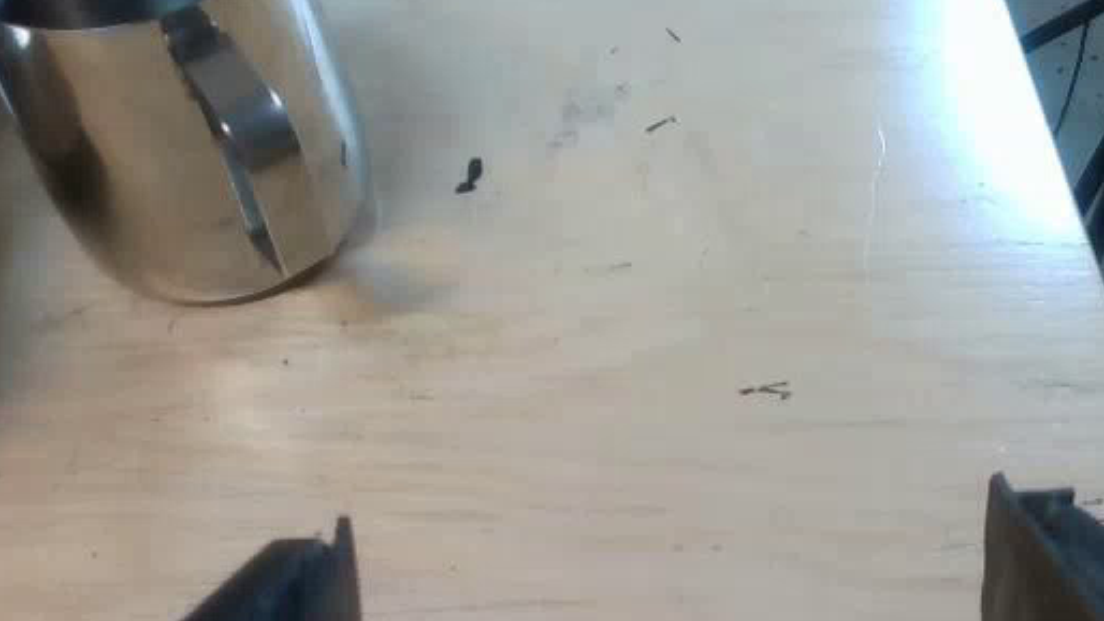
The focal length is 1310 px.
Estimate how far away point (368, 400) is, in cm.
32.3
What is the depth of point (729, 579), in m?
0.291
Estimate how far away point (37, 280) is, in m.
0.350
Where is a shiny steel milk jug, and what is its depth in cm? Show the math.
Location: (160, 65)
Edge pixels: (9, 111), (314, 8)
Apparent size = sqrt((314 - 9)**2 + (111 - 8)**2) = 322 px
Real size ~ 7.0 cm
Distance from the camera = focal length * real size / apparent size = 1310 * 7.0 / 322 = 28.5 cm
